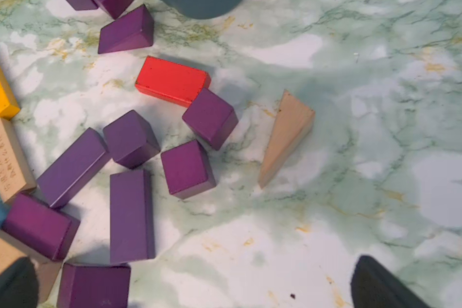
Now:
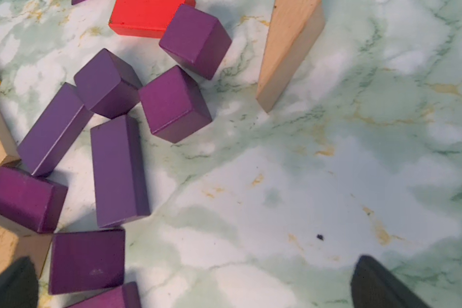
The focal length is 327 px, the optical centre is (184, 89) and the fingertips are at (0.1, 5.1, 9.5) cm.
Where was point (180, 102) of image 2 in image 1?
[196, 172]
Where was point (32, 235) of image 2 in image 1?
[48, 262]
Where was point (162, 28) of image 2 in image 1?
[183, 100]
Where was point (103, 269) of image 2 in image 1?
[111, 301]
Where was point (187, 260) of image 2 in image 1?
[183, 301]
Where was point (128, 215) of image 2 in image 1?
[139, 258]
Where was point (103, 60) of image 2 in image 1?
[132, 120]
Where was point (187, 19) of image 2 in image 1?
[208, 102]
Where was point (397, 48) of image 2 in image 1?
[364, 156]
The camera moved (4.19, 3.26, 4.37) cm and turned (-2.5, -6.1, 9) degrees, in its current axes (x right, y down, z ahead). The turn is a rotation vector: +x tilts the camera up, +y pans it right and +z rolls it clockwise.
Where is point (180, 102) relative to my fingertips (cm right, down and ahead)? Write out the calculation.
Match in image 1: (196, 172)
Lens distortion: small
Without the rotation = (196, 172) rotated by (2.5, 6.1, -9) degrees = (243, 152)
Shift in x = 243 - 180 = 63 px
Pixels from centre = 243 - 184 = 59 px
Depth = (focal length · move right - pixels from centre · move ahead) / shift = (327 · 4.19 - 59 · 4.37) / 63 = (1370.13 - 257.83) / 63 = 1112.3 / 63 = 17.7 cm
Right of the camera = (x - centre x) · depth / focal length = (180 - 184) · 17.7 / 327 = -0.2 cm
Down from the camera = (y - centre y) · depth / focal length = (102 - 89) · 17.7 / 327 = 0.7 cm
From the fingertips = (right, down, depth) - fingertips = (-0.2, 0.7, 17.7) - (0.1, 5.1, 9.5) = (-0.3, -4.4, 8.2) cm
Is that point where the fingertips would close? no
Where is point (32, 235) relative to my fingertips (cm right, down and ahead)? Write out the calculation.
Match in image 1: (48, 262)
Lens distortion: small
Without the rotation = (48, 262) rotated by (2.5, 6.1, -9) degrees = (115, 254)
Shift in x = 115 - 32 = 83 px
Pixels from centre = 115 - 184 = -69 px
Depth = (focal length · move right - pixels from centre · move ahead) / shift = (327 · 4.19 - (-69) · 4.37) / 83 = (1370.13 - (-301.53)) / 83 = 1671.66 / 83 = 20.1 cm
Right of the camera ≈ -9.4 cm
Down from the camera ≈ 8.4 cm
From the fingertips = (right, down, depth) - fingertips = (-9.4, 8.4, 20.1) - (0.1, 5.1, 9.5) = (-9.5, 3.3, 10.6) cm
Is that point where the fingertips would close? no
